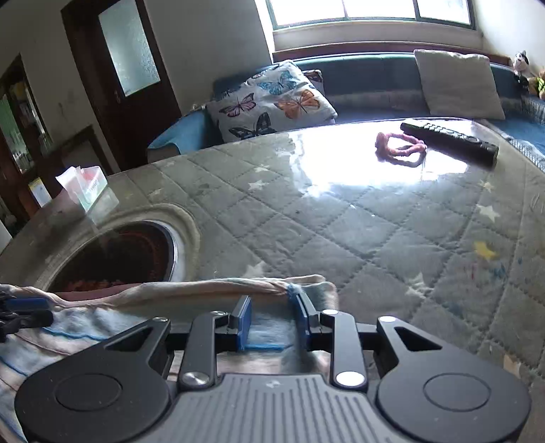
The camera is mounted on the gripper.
Prompt: Any idea how far the surface at (420, 290) is from the surface at (199, 342)?
Response: 0.156 meters

Prompt: Could you estimate how far the surface at (334, 323) is from the camera?
Response: 0.085 meters

Prompt: Pick the farther one: the surface at (420, 290) or the surface at (88, 296).
Response: The surface at (88, 296)

Prompt: Which of the surface at (77, 313) and the surface at (199, 342) is at the greater distance from the camera?
Response: The surface at (77, 313)

